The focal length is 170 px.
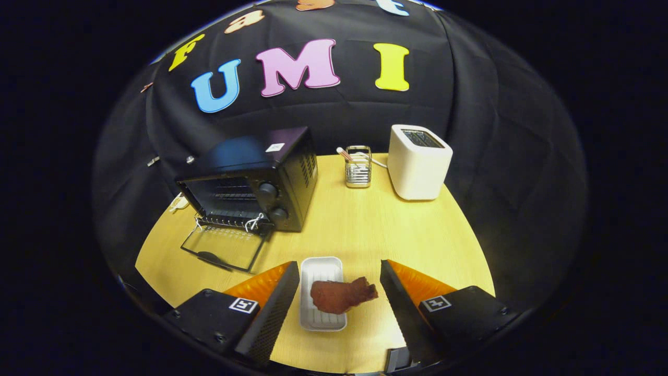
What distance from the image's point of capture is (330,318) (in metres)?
0.198

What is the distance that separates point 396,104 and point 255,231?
2.547ft

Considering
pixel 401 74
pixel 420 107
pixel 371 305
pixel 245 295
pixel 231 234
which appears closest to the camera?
pixel 245 295

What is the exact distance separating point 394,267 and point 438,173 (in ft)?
1.053

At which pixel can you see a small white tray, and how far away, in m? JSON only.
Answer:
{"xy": [322, 271], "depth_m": 0.268}

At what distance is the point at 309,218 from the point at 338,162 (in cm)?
32.5

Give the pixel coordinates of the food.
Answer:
(342, 295)

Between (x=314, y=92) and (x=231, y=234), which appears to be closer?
(x=231, y=234)

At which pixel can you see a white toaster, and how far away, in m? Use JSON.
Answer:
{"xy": [417, 164], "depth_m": 0.343}

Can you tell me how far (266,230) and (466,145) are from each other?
95.7 centimetres

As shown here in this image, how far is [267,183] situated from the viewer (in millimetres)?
273

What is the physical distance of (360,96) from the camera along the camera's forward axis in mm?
612

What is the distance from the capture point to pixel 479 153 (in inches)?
24.05

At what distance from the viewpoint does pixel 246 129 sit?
2.221 ft

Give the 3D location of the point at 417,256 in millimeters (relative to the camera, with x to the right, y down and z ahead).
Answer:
(150, 135, 285)

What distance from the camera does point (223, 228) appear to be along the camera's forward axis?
39.5cm

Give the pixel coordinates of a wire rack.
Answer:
[229,193]

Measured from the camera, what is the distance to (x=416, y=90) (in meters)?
0.574

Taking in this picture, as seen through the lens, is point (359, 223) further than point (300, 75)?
No

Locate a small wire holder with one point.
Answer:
[358,168]

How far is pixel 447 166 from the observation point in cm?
33.9

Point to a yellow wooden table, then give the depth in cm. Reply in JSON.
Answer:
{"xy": [365, 230], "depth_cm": 36.4}

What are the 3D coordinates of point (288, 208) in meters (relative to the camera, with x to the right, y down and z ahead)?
(-0.098, 0.029, 0.319)
